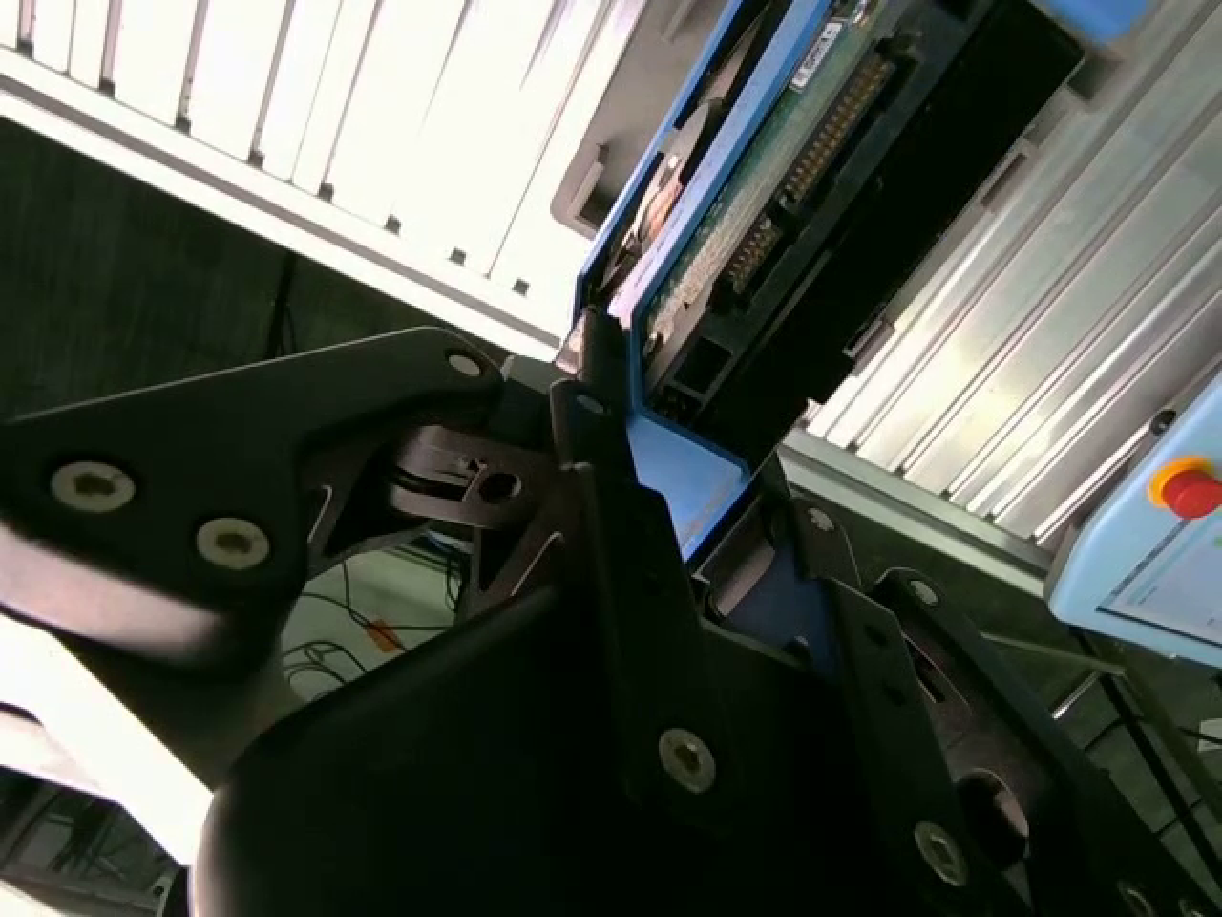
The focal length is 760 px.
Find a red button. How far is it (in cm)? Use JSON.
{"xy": [1194, 491], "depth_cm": 43.8}
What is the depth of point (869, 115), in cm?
10.9
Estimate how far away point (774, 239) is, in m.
0.120
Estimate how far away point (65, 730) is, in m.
0.070
